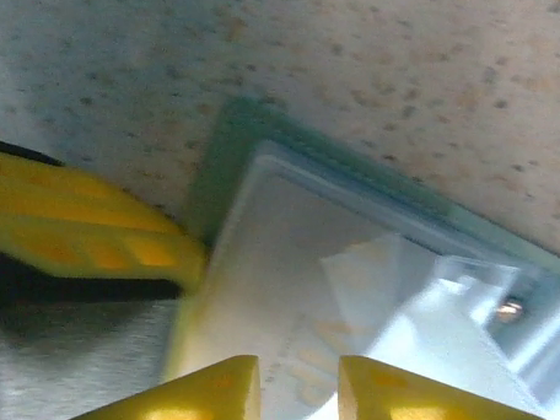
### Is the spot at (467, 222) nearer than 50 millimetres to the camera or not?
no

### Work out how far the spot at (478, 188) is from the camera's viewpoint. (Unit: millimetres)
106 millimetres

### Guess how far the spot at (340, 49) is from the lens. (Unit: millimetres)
105 millimetres

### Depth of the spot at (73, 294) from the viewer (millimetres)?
72 millimetres

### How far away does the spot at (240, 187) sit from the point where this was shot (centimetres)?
12.1 centimetres

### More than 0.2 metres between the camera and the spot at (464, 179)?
no

